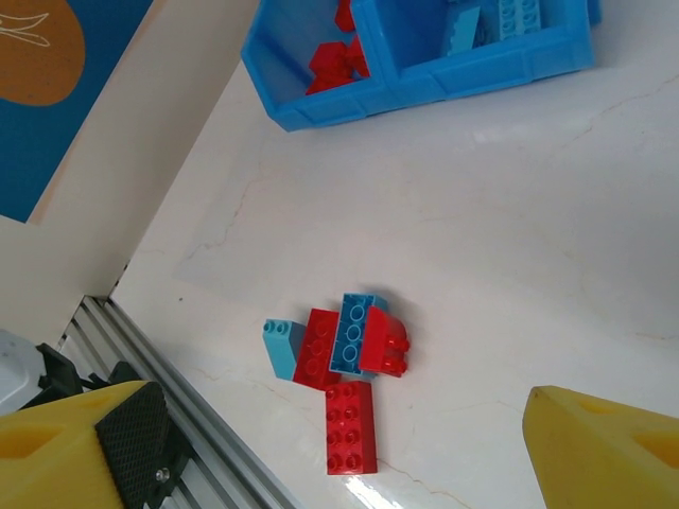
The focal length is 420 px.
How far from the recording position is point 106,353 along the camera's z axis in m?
0.58

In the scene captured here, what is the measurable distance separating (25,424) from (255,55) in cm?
42.6

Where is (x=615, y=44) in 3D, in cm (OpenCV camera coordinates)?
(20.9, -15.9, 31.1)

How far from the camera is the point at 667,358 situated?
0.23 m

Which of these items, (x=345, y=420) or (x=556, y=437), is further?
(x=345, y=420)

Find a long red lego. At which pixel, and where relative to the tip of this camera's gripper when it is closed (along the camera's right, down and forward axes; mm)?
(351,427), offset (9, 93, 210)

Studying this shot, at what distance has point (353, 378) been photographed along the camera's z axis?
0.34 meters

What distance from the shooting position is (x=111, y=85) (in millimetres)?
633

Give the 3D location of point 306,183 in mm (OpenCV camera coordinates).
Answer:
(-35, -78, 463)

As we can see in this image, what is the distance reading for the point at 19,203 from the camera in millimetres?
591

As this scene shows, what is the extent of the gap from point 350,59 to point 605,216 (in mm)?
279

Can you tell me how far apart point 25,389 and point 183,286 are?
20.7 cm

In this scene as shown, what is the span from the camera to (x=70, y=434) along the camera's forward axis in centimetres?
6.7

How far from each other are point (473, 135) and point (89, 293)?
0.66 metres

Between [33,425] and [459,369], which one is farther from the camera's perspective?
[459,369]

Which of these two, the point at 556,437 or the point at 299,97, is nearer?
the point at 556,437

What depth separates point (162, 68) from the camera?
67.8 cm

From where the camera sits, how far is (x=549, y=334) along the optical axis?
26.7cm
